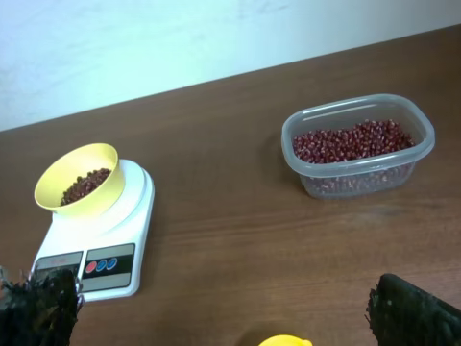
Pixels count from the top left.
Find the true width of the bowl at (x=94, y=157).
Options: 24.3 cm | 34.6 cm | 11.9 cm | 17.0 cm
11.9 cm

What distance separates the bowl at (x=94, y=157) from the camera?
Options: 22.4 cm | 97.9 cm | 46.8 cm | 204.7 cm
46.8 cm

